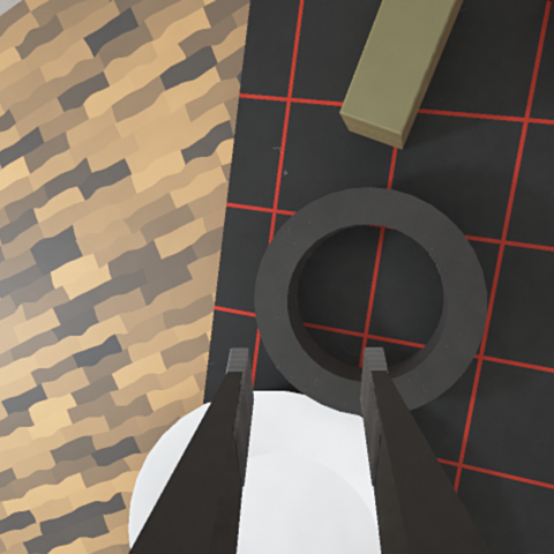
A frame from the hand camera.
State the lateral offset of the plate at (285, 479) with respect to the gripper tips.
Left by 1 centimetre.

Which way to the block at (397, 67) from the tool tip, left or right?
Right.

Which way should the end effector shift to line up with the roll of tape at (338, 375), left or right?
Right.

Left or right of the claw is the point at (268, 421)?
Left.

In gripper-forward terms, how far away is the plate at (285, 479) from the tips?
7 centimetres.

